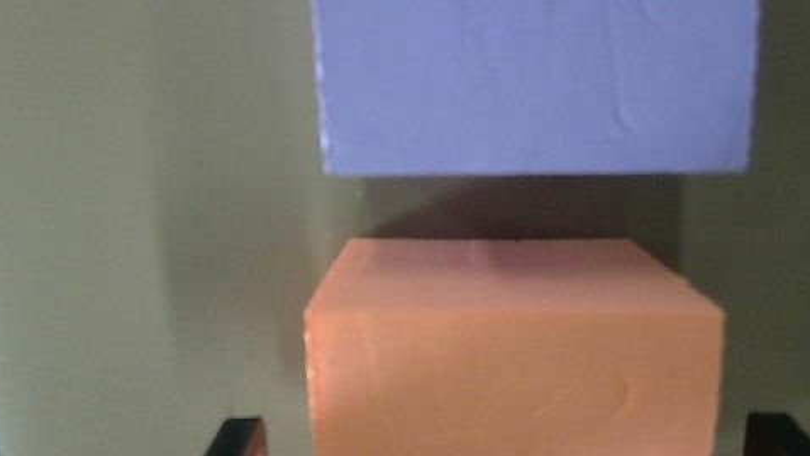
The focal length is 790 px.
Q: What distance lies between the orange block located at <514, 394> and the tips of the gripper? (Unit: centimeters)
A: 4.3
